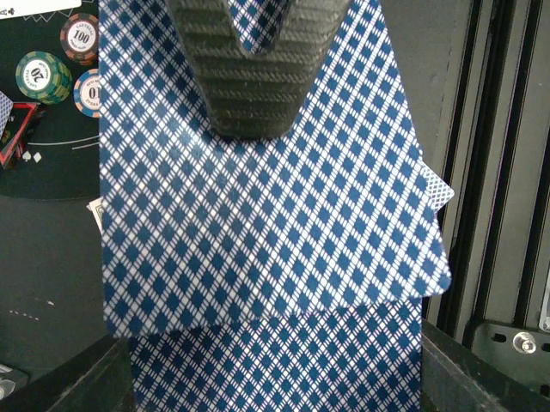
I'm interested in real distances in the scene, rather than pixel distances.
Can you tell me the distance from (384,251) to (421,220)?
0.033 ft

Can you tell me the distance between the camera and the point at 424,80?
0.261 m

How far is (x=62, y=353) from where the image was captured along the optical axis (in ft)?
0.996

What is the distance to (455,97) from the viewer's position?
271 mm

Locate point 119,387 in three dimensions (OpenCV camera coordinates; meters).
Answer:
(-0.031, 0.036, 0.067)

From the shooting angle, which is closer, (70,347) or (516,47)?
(516,47)

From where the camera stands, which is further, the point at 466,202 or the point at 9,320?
the point at 9,320

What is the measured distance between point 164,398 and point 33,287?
0.309 m

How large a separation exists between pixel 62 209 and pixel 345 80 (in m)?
0.310

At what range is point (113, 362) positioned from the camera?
6.3 cm

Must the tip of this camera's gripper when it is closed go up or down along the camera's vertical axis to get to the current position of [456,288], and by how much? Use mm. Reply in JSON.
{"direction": "down", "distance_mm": 32}

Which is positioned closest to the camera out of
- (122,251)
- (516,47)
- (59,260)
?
(122,251)

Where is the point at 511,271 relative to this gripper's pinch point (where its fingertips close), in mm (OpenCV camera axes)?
(181, 16, 161)

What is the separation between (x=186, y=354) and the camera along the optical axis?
7.1cm

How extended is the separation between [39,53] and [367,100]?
321 millimetres

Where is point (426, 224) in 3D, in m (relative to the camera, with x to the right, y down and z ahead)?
(0.031, 0.003, 0.068)

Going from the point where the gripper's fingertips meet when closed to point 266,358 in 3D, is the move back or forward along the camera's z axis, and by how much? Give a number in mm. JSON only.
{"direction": "back", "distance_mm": 24}

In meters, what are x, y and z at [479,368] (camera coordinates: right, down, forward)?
(0.039, 0.031, 0.064)

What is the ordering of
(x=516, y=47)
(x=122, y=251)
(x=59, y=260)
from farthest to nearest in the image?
(x=59, y=260), (x=516, y=47), (x=122, y=251)

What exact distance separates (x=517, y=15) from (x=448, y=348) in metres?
0.295

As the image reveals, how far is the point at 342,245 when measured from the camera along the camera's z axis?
65 millimetres

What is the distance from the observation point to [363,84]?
0.072 meters

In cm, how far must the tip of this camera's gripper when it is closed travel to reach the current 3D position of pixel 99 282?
25.9

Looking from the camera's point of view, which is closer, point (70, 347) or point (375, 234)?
point (375, 234)

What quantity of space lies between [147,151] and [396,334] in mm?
64

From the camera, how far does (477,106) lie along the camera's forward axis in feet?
0.880

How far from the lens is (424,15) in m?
0.262
